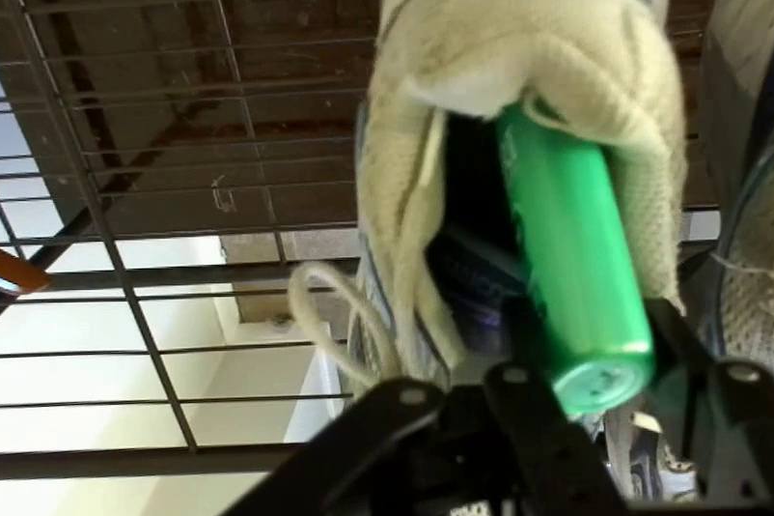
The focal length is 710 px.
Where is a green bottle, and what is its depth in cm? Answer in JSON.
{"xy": [577, 239], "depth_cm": 15.2}
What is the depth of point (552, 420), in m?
0.11
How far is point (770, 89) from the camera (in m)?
0.20
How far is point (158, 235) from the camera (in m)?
0.66
